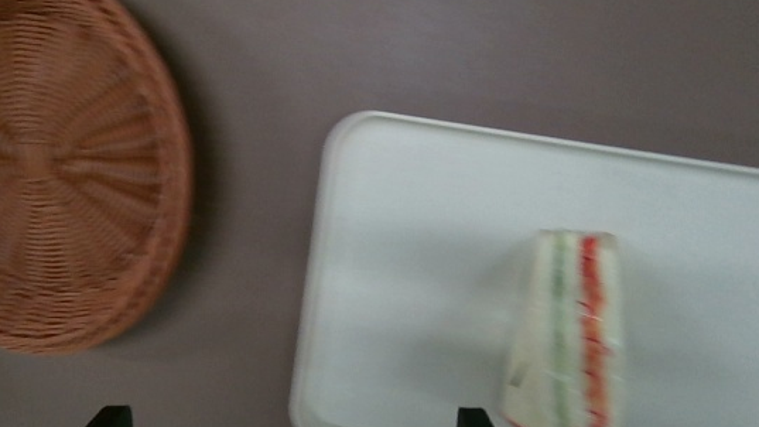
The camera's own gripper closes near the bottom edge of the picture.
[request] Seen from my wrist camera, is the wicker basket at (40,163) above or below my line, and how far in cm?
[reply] up 6.5
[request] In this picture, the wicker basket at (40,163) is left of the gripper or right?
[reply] left
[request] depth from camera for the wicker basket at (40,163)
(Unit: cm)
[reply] 43.4
